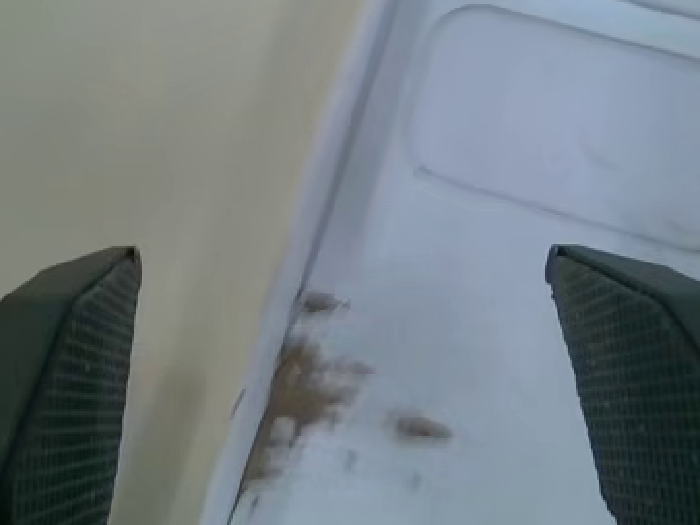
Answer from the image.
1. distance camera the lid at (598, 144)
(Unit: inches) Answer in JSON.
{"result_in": 6.7}
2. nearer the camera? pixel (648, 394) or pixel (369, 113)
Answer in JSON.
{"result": "pixel (648, 394)"}
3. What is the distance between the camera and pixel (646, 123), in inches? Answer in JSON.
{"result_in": 6.8}
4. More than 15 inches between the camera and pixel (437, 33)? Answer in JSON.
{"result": false}
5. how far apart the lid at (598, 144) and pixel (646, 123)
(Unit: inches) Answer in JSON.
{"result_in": 0.5}
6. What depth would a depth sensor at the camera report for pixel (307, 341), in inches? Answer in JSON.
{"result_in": 6.1}
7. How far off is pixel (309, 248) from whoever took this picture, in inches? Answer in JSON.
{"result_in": 6.2}
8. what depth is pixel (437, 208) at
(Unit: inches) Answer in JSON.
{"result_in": 6.5}
